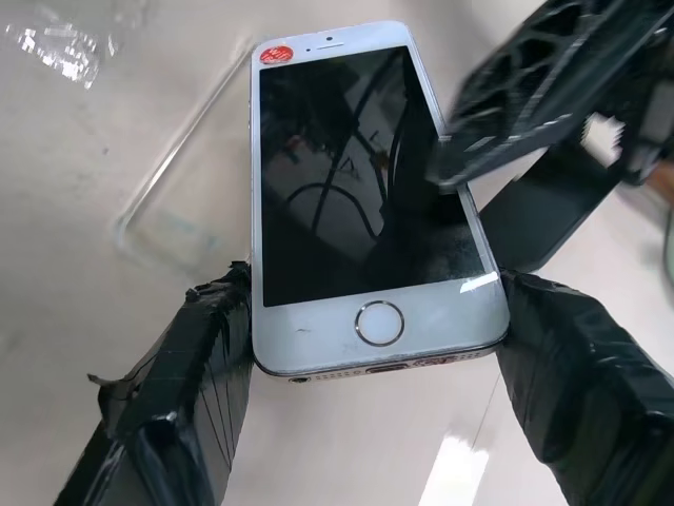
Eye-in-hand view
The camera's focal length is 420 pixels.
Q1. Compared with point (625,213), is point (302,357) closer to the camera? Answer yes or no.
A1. yes

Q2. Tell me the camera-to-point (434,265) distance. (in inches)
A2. Maybe 3.6 inches.

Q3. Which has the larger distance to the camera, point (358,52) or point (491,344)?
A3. Farther: point (358,52)

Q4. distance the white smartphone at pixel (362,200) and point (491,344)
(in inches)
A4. Close to 1.7 inches.

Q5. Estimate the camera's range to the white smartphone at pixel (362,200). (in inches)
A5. It's roughly 4.0 inches from the lens.

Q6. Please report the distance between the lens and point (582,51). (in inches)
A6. 3.3 inches or so.

